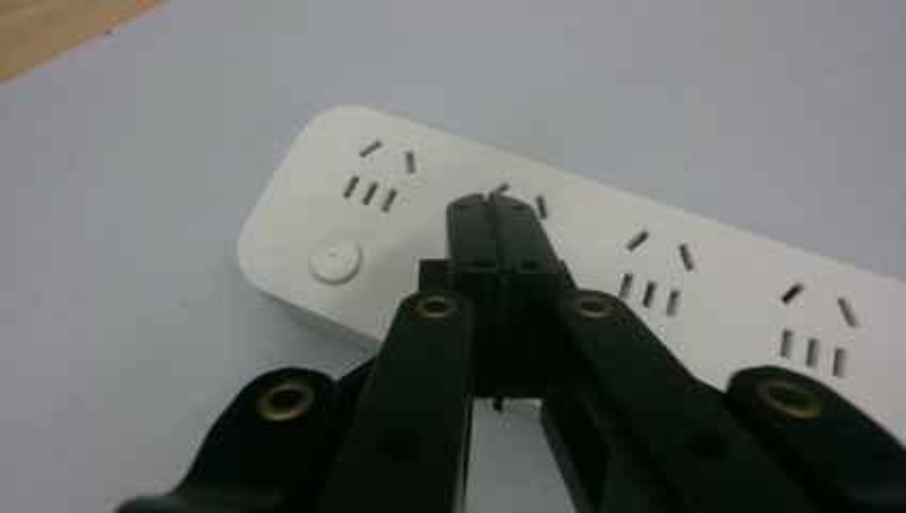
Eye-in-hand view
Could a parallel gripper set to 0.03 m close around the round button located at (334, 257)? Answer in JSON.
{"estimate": true}

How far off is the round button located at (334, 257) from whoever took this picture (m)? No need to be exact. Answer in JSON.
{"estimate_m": 0.13}

